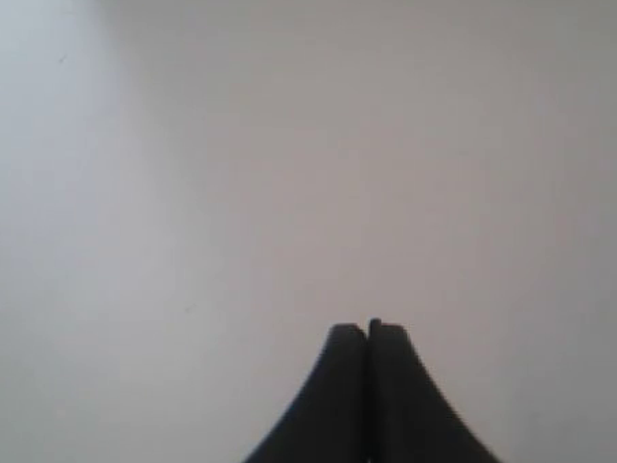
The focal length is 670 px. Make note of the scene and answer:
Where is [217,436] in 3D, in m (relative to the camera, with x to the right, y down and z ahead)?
(-0.032, 0.073, 0.250)

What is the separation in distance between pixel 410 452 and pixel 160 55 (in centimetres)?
41.8

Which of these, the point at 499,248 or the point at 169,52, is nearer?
the point at 499,248

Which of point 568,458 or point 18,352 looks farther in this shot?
point 18,352

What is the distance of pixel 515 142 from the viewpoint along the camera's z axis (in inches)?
13.41

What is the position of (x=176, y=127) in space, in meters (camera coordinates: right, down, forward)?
(-0.076, -0.060, 0.391)

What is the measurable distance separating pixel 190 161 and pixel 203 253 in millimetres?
73

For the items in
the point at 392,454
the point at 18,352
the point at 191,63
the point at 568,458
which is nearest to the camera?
the point at 392,454

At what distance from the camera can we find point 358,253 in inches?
11.84

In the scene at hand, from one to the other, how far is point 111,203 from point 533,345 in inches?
8.53

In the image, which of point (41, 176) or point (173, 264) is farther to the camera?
point (41, 176)

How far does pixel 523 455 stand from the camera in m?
0.23

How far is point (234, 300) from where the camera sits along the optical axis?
0.955ft

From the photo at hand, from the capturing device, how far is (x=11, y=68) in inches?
18.30

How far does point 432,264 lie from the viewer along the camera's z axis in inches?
11.46

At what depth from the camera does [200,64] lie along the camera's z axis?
43.8cm

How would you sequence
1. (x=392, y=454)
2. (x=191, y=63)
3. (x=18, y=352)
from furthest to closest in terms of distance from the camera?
1. (x=191, y=63)
2. (x=18, y=352)
3. (x=392, y=454)

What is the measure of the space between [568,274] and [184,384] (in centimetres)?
16.2

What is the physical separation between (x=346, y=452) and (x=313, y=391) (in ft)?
0.05

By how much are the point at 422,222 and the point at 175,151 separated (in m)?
0.15

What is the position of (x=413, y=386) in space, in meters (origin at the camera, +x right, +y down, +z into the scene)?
(0.015, 0.021, 0.094)

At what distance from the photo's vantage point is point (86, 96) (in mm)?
428

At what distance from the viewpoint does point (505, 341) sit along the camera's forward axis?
0.850 ft
